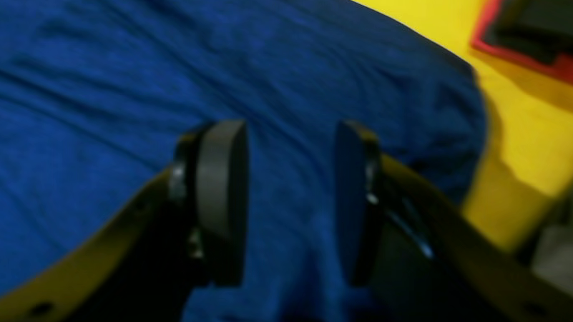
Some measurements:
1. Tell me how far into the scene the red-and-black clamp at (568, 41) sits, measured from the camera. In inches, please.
5.1
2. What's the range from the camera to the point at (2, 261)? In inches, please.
12.0
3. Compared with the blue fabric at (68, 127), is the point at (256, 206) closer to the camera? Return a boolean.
true
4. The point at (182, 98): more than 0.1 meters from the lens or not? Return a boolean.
true
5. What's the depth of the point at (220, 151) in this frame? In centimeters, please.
9.0
